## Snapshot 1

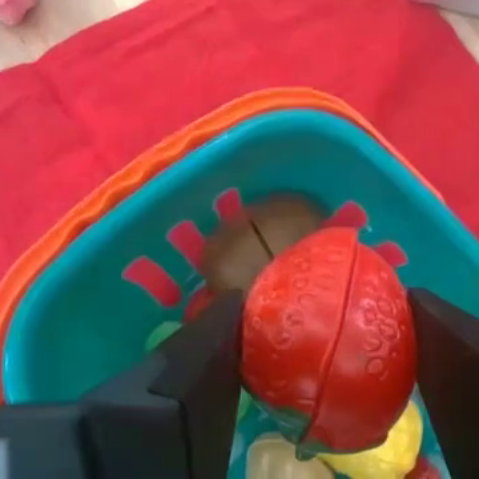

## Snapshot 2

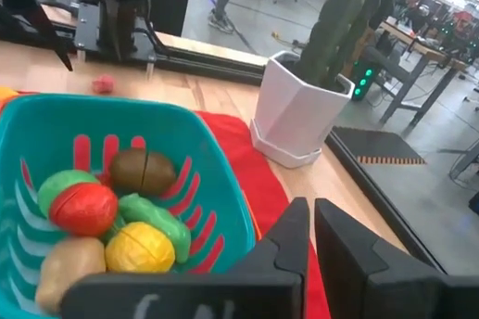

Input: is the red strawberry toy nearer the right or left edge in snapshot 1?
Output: right
